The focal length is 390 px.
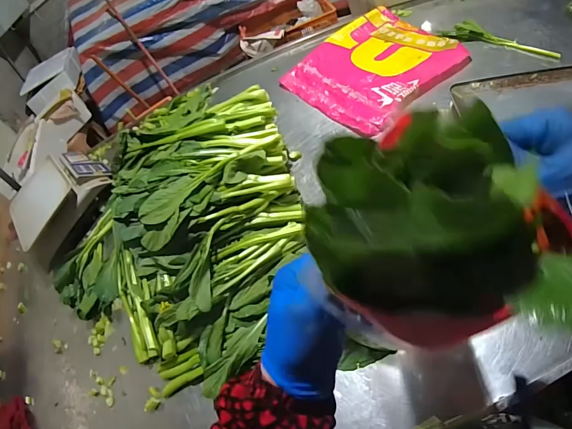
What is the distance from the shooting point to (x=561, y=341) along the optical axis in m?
0.442

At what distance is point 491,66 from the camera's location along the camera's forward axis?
2.473ft

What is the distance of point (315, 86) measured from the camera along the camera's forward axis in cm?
91.7

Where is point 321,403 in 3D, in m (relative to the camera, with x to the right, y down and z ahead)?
(0.022, 0.146, 0.276)

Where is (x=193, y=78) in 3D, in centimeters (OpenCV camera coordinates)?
(-61.8, -85.2, 232.5)

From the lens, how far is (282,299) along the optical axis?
0.257 m

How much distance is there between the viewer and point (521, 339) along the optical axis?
477 millimetres

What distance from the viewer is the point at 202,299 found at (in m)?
0.626

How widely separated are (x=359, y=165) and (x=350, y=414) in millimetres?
497

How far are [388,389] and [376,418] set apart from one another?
0.049m

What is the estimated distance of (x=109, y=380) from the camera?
69.4 cm

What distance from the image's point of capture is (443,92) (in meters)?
0.766

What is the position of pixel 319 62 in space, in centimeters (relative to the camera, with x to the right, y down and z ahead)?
(7.4, -39.5, 95.9)

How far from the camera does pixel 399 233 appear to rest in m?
0.134
